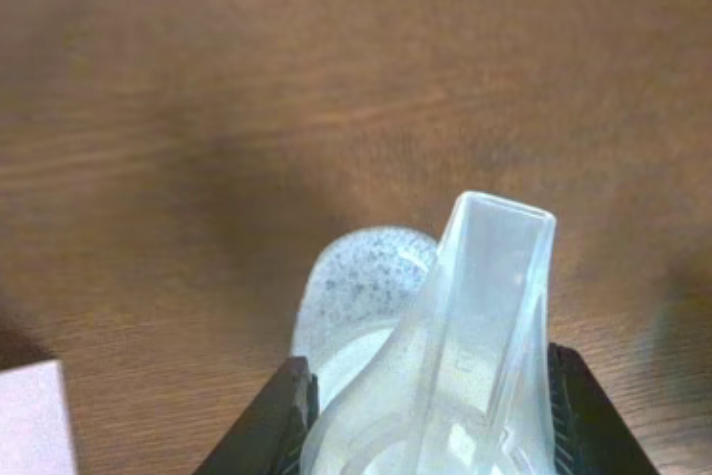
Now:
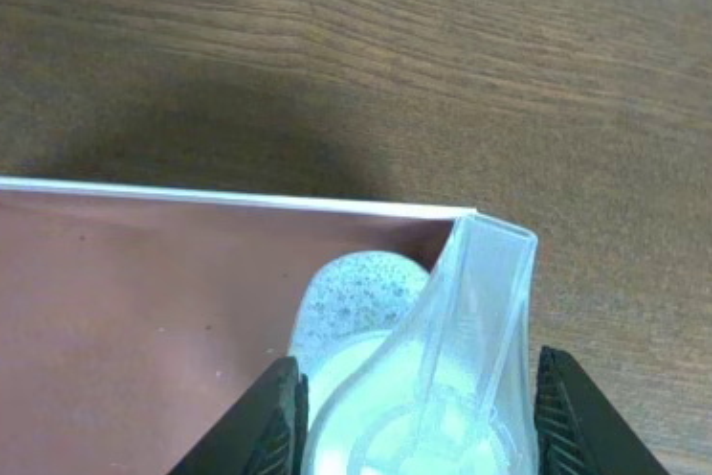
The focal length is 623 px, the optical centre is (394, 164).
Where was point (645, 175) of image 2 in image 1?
[257, 194]
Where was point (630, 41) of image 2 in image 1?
[213, 62]
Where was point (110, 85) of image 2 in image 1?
out of view
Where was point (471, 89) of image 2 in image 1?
[61, 173]
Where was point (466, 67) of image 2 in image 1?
[50, 154]
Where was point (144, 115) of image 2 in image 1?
out of view
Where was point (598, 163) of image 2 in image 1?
[205, 201]
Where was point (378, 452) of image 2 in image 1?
moved
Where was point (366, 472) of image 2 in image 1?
moved
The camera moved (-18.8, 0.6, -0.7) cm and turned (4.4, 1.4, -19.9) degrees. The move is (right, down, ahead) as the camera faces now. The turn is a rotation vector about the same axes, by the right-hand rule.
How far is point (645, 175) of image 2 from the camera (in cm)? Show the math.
In image 1: (257, 194)
Lens distortion: small
Corrected for the turn = (257, 194) rotated by (-4.4, -1.4, 19.9) degrees = (230, 190)
Disparity in x = 230 - 645 = -415 px
Pixels from centre = 230 - 394 = -164 px
Depth = (focal length * move right - pixels from centre * move ahead) / disparity = (623 * (-18.8) - (-164) * (-0.7)) / (-415) = (-11712.4 - 114.8) / (-415) = -11827.2 / (-415) = 28.5 cm
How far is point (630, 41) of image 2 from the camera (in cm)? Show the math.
In image 1: (213, 62)
Lens distortion: small
Corrected for the turn = (213, 62) rotated by (-4.4, -1.4, 19.9) degrees = (236, 52)
Disparity in x = 236 - 630 = -394 px
Pixels from centre = 236 - 394 = -158 px
Depth = (focal length * move right - pixels from centre * move ahead) / disparity = (623 * (-18.8) - (-158) * (-0.7)) / (-394) = (-11712.4 - 110.6) / (-394) = -11823 / (-394) = 30.0 cm
